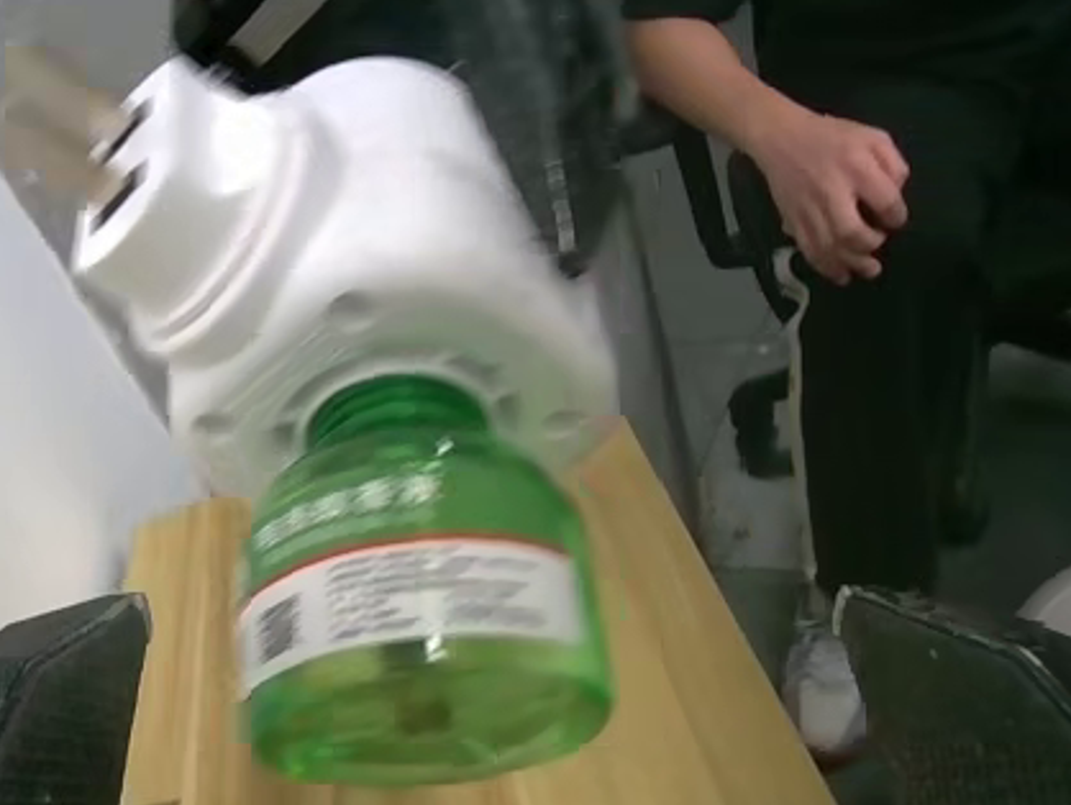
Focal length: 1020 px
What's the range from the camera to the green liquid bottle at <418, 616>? About 3.8 in.
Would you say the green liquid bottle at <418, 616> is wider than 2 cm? Yes
